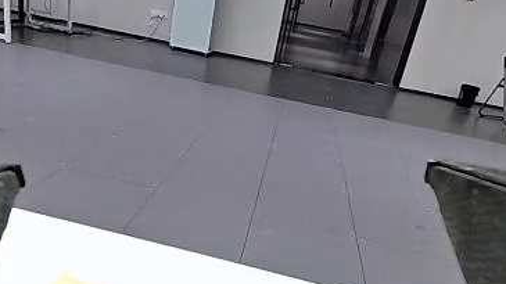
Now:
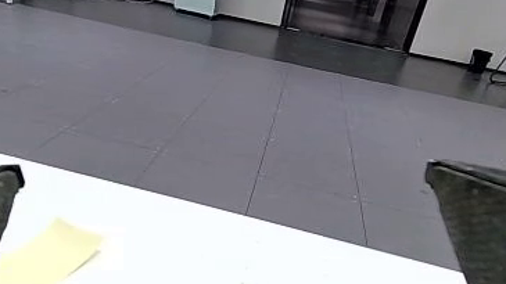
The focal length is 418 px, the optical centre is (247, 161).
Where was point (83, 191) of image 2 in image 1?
[88, 244]
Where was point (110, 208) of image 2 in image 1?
[114, 260]
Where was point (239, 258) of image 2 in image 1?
out of view
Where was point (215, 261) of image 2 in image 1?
out of view
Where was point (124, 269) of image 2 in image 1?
out of view
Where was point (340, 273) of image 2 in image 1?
out of view
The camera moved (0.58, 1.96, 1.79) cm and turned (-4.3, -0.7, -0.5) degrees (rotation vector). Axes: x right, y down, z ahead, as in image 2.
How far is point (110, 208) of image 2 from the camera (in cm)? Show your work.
Same point in image 1: (114, 260)
Lens distortion: small
Corrected for the turn = (114, 260) rotated by (4.3, 0.7, 0.5) degrees = (121, 226)
Parallax in y = 226 - 208 = 18 px
Pixels from centre = 226 - 161 = 65 px
Depth = (focal length · move down - pixels from centre · move ahead) / parallax = (418 · 1.96 - 65 · 1.79) / 18 = (819.28 - 116.35) / 18 = 702.93 / 18 = 39.1 cm
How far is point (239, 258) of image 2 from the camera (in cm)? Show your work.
Same point in image 1: out of view, so can't triangulate
Depth by eye ≈ 36.6 cm
